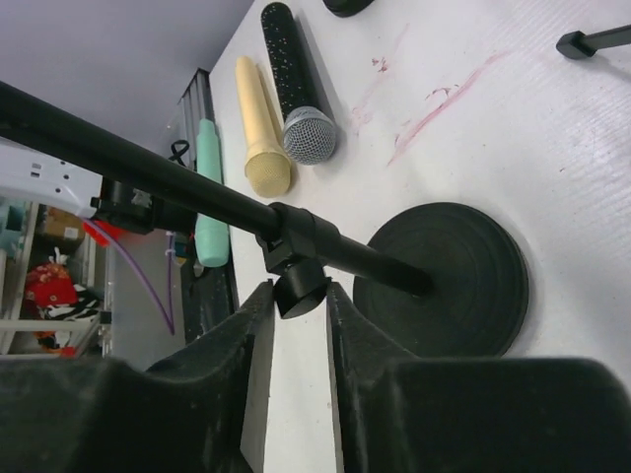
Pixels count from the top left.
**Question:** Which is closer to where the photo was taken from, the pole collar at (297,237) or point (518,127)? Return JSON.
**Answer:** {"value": "pole collar at (297,237)"}

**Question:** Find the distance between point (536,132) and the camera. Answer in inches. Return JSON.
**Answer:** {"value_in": 9.1}

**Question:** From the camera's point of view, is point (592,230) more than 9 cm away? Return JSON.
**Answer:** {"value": true}

